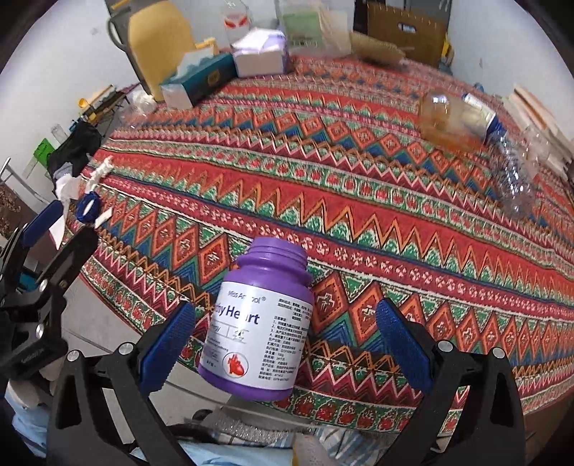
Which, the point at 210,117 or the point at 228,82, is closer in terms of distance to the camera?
the point at 210,117

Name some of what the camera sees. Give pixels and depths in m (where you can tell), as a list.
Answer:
- purple bottle (258, 322): 0.109 m
- worktop (358, 200): 0.207 m
- clear plastic bottle (513, 179)

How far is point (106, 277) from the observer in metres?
0.198

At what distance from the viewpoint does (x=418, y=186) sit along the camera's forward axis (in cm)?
20.8

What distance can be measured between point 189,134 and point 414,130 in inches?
13.10

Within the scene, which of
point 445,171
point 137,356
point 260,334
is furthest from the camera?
point 445,171

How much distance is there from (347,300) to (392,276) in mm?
45

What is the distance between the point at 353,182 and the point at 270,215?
93 mm

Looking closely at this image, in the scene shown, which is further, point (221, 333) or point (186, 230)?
point (186, 230)

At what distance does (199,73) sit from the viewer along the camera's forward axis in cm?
29.3

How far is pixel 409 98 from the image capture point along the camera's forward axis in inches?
11.60

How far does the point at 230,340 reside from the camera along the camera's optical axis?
10.5 centimetres

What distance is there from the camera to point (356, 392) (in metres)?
0.133

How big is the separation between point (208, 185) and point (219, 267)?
0.101 m

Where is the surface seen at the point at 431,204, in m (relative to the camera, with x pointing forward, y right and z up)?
(0.197, 0.156, 0.036)

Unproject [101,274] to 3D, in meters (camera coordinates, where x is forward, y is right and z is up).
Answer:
(0.200, -0.227, -0.046)

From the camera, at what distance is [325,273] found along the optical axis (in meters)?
0.179

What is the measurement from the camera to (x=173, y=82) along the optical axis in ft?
0.939
